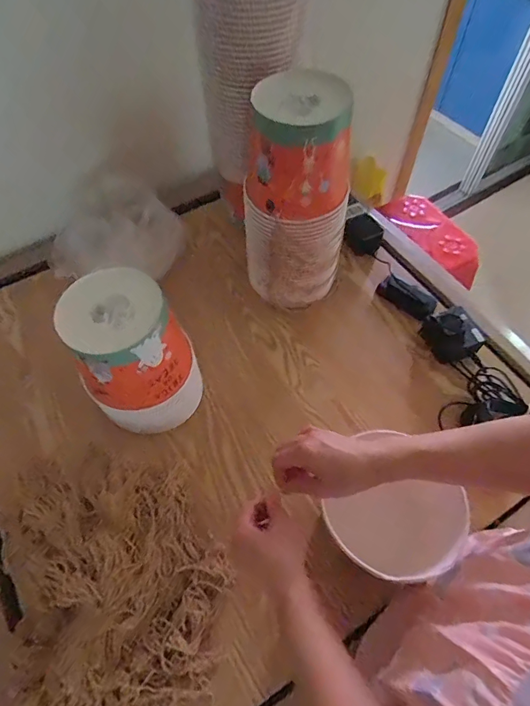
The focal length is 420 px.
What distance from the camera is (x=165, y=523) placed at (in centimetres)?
55.3

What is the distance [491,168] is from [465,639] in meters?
2.367

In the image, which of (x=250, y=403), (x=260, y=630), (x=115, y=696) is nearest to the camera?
(x=115, y=696)

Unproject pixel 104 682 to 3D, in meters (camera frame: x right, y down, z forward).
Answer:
(-0.174, 0.359, 0.459)

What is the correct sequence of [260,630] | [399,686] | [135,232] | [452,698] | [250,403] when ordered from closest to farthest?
1. [452,698]
2. [399,686]
3. [260,630]
4. [250,403]
5. [135,232]

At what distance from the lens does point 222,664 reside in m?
0.497

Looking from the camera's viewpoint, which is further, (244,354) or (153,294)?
(244,354)

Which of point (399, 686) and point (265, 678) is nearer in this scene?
point (399, 686)

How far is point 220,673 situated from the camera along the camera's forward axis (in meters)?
0.494

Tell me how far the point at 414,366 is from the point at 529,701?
529 mm

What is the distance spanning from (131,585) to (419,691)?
0.334 m

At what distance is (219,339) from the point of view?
757mm

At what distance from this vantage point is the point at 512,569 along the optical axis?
1.076 ft

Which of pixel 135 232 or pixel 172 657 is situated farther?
pixel 135 232

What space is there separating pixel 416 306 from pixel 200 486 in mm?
485

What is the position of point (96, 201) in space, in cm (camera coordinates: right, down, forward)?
(-34.7, -31.2, 87.0)

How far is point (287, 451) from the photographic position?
0.445 metres

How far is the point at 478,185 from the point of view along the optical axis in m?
2.094

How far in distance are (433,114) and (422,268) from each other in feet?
6.548

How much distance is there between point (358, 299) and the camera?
2.622ft

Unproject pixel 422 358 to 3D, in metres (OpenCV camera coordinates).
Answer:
(0.274, 0.009, 0.735)

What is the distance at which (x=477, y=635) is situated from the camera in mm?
304

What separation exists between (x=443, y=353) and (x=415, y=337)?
56mm
